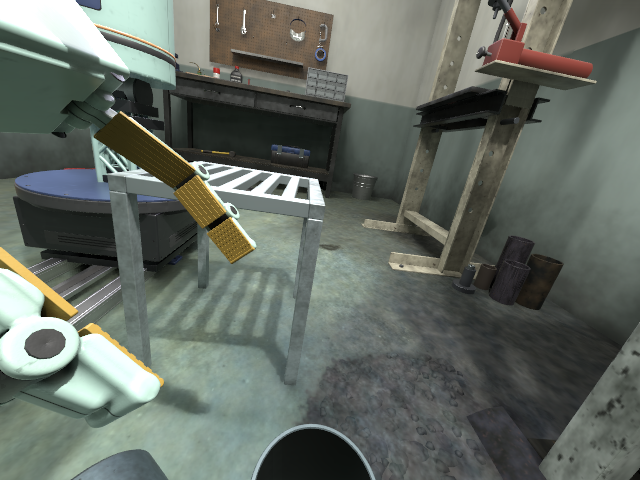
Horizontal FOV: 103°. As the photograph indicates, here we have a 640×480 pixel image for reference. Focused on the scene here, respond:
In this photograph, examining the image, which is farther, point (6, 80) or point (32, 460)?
point (32, 460)

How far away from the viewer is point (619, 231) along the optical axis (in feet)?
2.95

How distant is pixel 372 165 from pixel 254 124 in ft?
4.74

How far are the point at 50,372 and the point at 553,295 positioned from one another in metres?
1.51

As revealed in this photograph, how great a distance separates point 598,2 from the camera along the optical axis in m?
1.07

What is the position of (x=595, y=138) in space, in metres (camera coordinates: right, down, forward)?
(1.101, -0.406, 1.015)

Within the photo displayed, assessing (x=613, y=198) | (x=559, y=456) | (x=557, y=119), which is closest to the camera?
(x=559, y=456)

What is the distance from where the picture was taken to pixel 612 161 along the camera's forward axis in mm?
948

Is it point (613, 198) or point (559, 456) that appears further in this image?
point (613, 198)

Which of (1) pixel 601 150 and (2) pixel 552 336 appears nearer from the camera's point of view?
(2) pixel 552 336

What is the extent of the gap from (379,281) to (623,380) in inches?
28.08

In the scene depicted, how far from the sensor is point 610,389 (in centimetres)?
33.8

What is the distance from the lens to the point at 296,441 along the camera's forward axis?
0.866 ft

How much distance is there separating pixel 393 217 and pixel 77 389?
2.26m

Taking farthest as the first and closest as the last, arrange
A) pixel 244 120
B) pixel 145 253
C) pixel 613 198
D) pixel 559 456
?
1. pixel 244 120
2. pixel 613 198
3. pixel 145 253
4. pixel 559 456

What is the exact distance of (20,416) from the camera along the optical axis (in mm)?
396

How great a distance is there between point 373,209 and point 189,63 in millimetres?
2427

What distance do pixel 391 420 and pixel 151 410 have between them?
0.43 meters

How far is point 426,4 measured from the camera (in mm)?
2548

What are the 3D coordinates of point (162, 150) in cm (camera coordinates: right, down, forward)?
(-13.9, -7.9, 22.4)

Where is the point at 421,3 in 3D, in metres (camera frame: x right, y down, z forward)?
(1.017, -2.370, 2.543)

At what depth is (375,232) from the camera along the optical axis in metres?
1.69

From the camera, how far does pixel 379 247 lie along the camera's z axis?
141.4 cm
